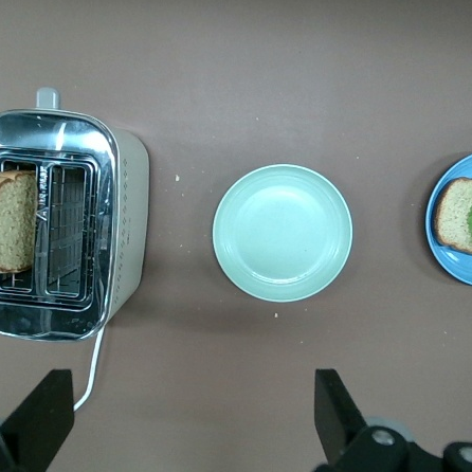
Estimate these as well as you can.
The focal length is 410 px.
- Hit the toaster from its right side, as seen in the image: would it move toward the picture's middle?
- No.
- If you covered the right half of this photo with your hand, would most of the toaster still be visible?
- Yes.
